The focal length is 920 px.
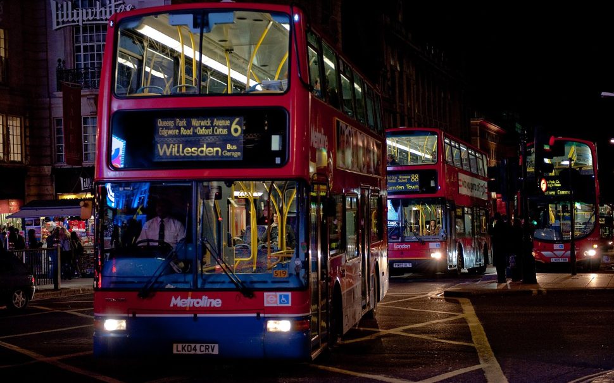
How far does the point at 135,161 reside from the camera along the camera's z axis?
9.89 meters

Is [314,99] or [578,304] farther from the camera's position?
[578,304]

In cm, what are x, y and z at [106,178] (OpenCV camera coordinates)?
(-215, -14, 986)

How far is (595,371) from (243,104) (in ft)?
15.8

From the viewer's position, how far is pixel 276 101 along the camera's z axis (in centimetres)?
984

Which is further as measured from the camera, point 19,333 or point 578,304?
point 578,304

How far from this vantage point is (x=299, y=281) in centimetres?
974

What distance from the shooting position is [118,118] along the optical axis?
10.0 metres

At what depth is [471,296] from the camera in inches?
811

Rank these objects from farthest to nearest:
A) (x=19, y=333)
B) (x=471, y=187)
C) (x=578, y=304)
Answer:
(x=471, y=187), (x=578, y=304), (x=19, y=333)

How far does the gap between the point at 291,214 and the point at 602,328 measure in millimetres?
6472

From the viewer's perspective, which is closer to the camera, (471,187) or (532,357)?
(532,357)

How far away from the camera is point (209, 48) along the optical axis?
1046 centimetres

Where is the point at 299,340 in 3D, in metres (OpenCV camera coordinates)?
(-0.08, 1.55, 9.61)

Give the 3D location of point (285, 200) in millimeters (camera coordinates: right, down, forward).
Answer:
(-233, 94, 9828)

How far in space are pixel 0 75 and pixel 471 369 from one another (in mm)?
27763

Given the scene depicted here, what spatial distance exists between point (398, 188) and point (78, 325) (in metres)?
13.3

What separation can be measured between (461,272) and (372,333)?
2065 centimetres

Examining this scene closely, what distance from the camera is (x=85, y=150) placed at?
36094 mm

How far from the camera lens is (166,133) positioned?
9.89 m

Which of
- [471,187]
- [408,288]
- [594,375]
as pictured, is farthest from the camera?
[471,187]

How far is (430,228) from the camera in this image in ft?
90.6

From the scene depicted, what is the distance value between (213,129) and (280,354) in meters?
2.48
